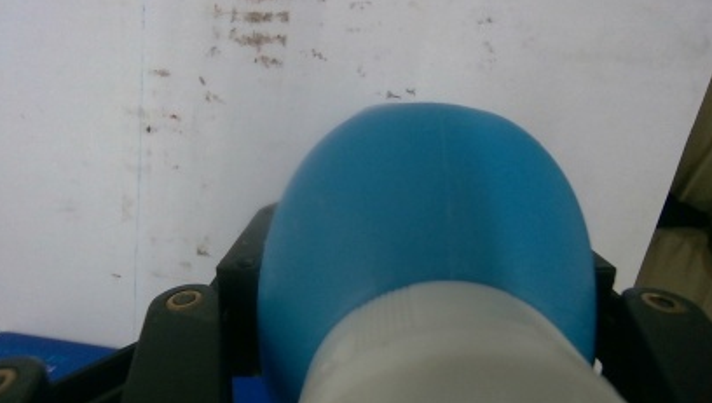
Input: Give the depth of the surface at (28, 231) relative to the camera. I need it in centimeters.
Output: Roughly 23.0 cm
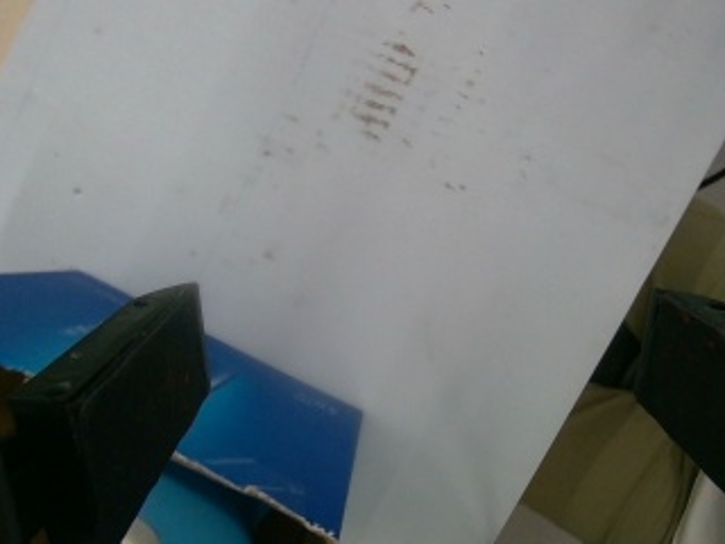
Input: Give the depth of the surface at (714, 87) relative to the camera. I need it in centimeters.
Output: Roughly 34.7 cm
